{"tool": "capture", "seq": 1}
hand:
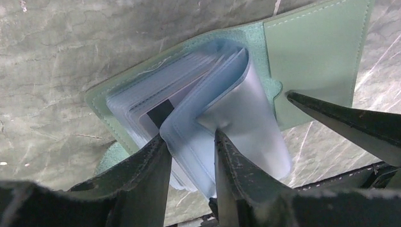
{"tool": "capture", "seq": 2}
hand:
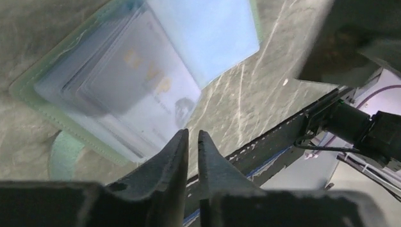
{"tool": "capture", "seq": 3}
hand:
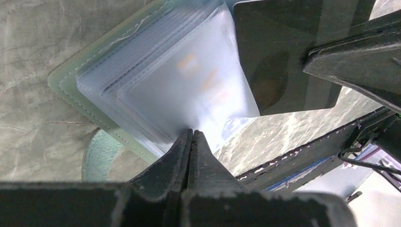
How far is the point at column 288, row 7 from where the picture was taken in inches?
4.5

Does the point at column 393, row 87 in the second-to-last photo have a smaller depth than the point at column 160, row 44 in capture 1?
Nope

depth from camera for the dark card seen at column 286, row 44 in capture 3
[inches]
5.0

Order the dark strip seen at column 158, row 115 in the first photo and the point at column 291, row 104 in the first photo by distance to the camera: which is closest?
dark strip seen at column 158, row 115 in the first photo

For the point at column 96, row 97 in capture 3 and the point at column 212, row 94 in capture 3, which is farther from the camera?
point at column 212, row 94 in capture 3

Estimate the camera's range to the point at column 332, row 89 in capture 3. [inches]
6.2

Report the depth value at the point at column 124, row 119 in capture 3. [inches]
5.1

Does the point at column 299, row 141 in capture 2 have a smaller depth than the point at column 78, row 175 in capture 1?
Nope

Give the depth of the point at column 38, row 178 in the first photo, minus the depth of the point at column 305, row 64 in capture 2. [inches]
-1.0

